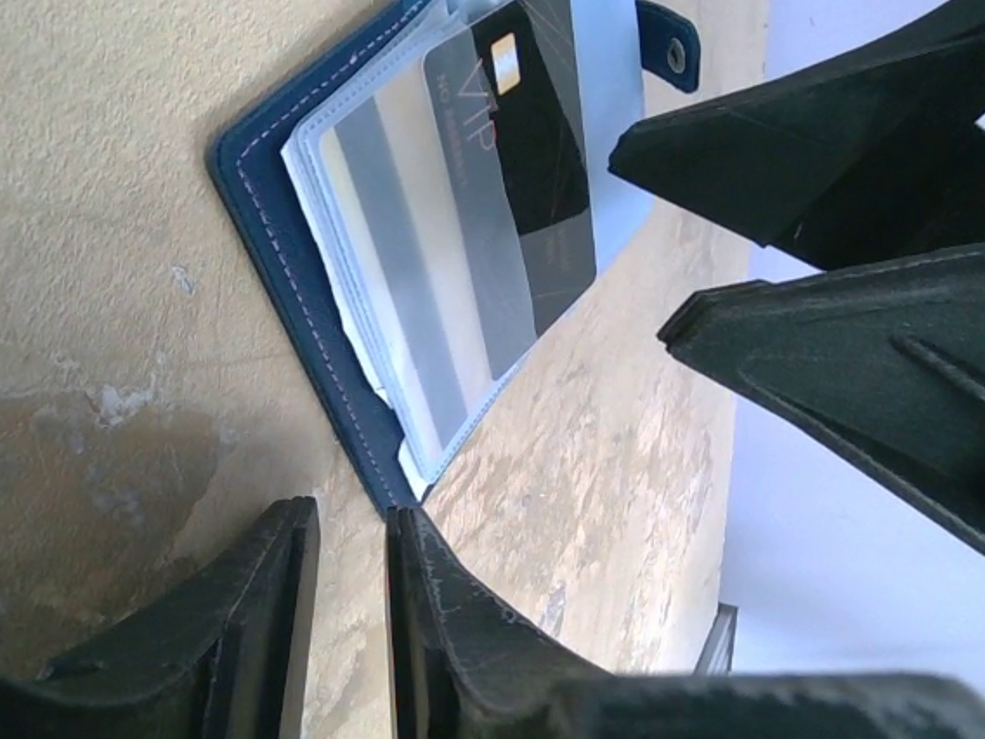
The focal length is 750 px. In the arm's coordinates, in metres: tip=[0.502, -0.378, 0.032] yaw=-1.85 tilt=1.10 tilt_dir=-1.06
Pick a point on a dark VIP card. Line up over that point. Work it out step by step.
Dark VIP card: at (503, 68)
Spot straight below the gripper: (296, 502)
Error right in the image ≈ 0.046 m
Error up in the image ≈ 0.093 m
Image right, in the arm's axes = (cos(yaw), sin(yaw)) = (cos(-1.85), sin(-1.85)) = (-0.276, -0.961)
Image up, in the arm's axes = (-sin(yaw), cos(yaw)) = (0.961, -0.276)
Move = error right × image right + error up × image up = 0.046 × (-0.276, -0.961) + 0.093 × (0.961, -0.276) = (0.077, -0.070) m
Goal = tip + move = (0.502, -0.378) + (0.077, -0.070) = (0.579, -0.448) m
Distance to move = √(0.077² + (-0.070)²) = 0.104 m
Lined up already (within 0.02 m)? 0.104 ≥ 0.02, so no
